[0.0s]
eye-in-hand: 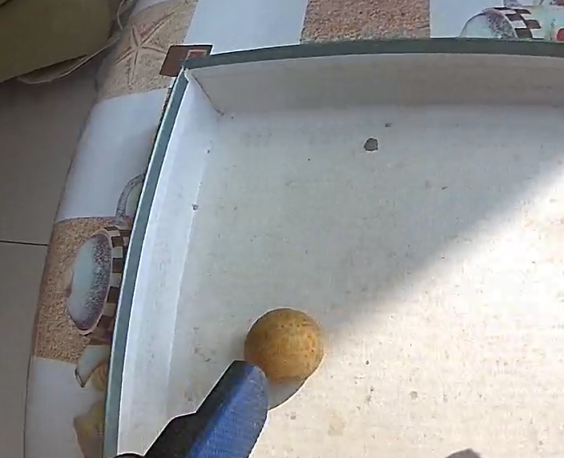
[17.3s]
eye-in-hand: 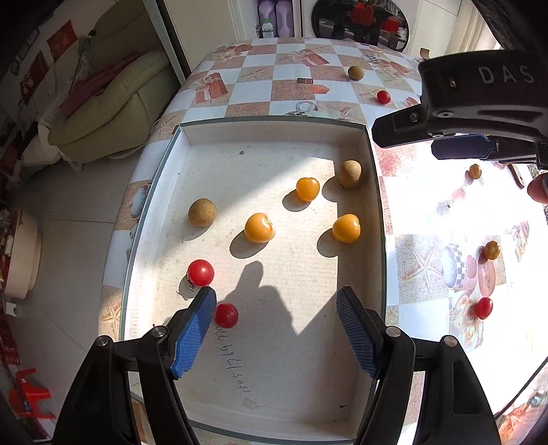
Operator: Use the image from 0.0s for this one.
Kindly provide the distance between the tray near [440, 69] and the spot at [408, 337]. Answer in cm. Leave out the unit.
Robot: 9.7
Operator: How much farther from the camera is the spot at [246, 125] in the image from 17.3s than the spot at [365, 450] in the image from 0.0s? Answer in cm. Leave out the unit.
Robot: 5.6
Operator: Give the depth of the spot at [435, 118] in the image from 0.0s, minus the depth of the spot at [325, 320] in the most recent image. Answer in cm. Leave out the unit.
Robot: 2.6
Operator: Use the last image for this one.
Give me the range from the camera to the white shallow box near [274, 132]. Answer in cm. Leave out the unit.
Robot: 21.3
